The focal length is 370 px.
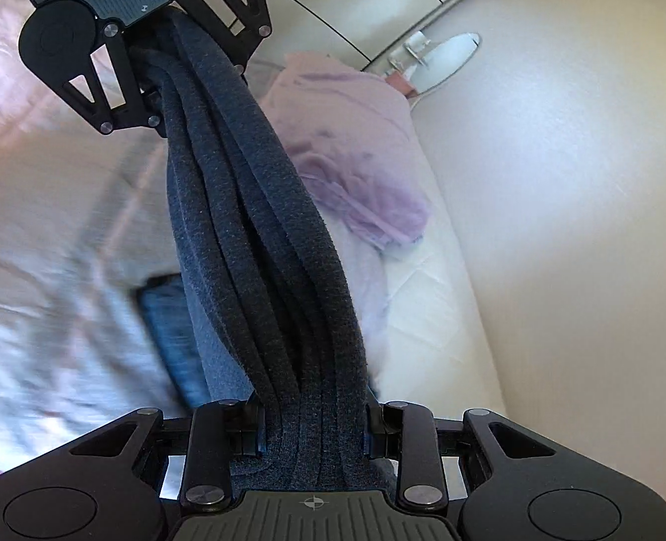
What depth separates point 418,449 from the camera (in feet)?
0.237

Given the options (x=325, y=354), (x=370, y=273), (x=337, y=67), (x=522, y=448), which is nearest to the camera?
(x=522, y=448)

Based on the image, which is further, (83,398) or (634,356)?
(634,356)

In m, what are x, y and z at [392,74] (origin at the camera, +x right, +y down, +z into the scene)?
(0.347, -1.141, 1.911)

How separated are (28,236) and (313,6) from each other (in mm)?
2056

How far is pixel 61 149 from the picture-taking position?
0.537 metres

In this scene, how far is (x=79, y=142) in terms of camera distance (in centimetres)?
57.6

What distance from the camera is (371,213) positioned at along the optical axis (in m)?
0.779

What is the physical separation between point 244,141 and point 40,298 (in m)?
0.466

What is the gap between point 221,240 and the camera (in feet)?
0.360

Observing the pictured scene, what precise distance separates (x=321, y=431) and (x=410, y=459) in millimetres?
44

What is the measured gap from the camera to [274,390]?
10.8 cm

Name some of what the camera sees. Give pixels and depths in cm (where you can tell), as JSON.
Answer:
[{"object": "cream wall", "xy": [562, 202]}, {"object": "dark blue garment", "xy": [264, 263], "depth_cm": 11.0}, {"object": "crumpled lilac garment", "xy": [354, 164], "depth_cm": 73.9}, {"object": "pale pink-white sheet", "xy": [17, 252], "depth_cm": 38.5}]

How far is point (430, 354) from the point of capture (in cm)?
74.7

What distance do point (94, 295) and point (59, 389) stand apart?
5.94 inches

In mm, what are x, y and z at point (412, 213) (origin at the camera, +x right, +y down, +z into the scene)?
(184, -134, 838)

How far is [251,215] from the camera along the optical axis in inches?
4.32

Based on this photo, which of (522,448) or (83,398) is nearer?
(522,448)
